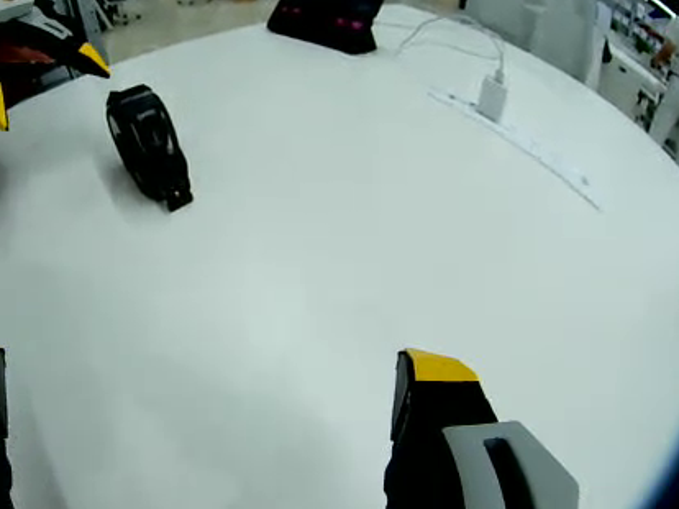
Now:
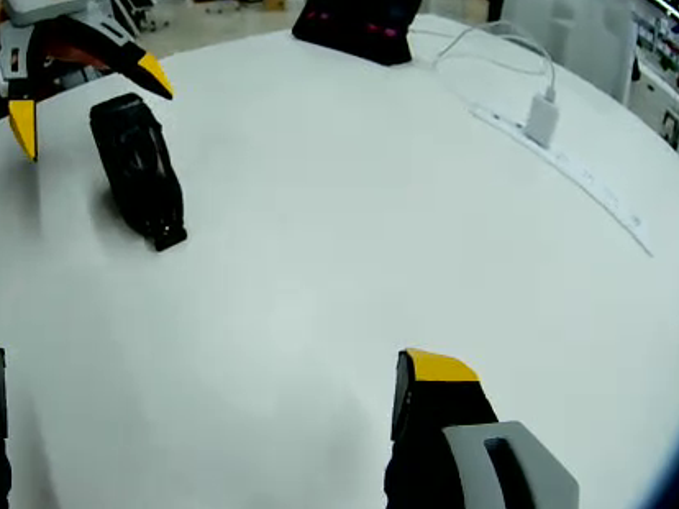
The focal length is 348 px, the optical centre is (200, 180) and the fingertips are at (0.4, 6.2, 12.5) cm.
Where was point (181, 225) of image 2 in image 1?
[187, 190]
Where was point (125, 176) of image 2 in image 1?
[141, 152]
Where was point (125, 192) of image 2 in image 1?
[141, 166]
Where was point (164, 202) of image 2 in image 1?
[174, 173]
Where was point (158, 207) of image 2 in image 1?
[168, 177]
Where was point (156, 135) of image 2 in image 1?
[166, 118]
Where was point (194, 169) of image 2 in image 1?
[191, 148]
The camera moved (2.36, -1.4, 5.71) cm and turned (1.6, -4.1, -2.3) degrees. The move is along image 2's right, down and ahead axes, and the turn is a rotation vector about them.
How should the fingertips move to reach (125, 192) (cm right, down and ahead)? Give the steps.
In image 1: (141, 166)
Lens distortion: small
Without the rotation = (141, 166) rotated by (-1.6, 4.1, 2.3) degrees = (167, 174)
Parallax in x = 167 - 125 = 42 px
Pixels from centre = 167 - 200 = -33 px
Depth = (focal length * move right - pixels from centre * move ahead) / parallax = (348 * 2.36 - (-33) * 5.71) / 42 = (821.28 - (-188.43)) / 42 = 1009.71 / 42 = 24.0 cm
Right of the camera = (x - centre x) * depth / focal length = (125 - 200) * 24.0 / 348 = -5.2 cm
Down from the camera = (y - centre y) * depth / focal length = (192 - 180) * 24.0 / 348 = 0.8 cm
From the fingertips = (right, down, depth) - fingertips = (-5.2, 0.8, 24.0) - (0.4, 6.2, 12.5) = (-5.6, -5.4, 11.5) cm
Between the fingers? no
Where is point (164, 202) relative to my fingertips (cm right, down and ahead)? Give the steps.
In image 1: (174, 173)
Lens distortion: small
Without the rotation = (174, 173) rotated by (-1.6, 4.1, 2.3) degrees = (199, 182)
Parallax in x = 199 - 164 = 35 px
Pixels from centre = 199 - 200 = -1 px
Depth = (focal length * move right - pixels from centre * move ahead) / parallax = (348 * 2.36 - (-1) * 5.71) / 35 = (821.28 - (-5.71)) / 35 = 826.99 / 35 = 23.6 cm
Right of the camera = (x - centre x) * depth / focal length = (164 - 200) * 23.6 / 348 = -2.4 cm
Down from the camera = (y - centre y) * depth / focal length = (202 - 180) * 23.6 / 348 = 1.5 cm
From the fingertips = (right, down, depth) - fingertips = (-2.4, 1.5, 23.6) - (0.4, 6.2, 12.5) = (-2.8, -4.7, 11.1) cm
Between the fingers? no
